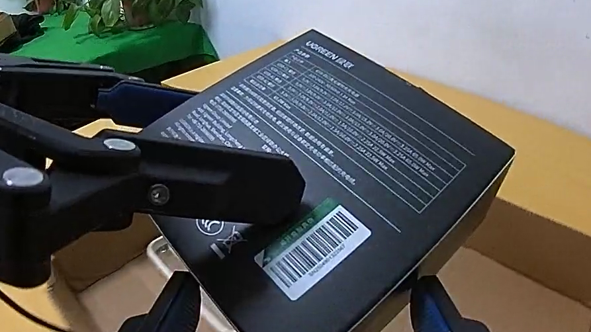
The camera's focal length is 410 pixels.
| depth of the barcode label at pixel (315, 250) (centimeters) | 11 |
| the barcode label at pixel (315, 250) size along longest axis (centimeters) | 3 |
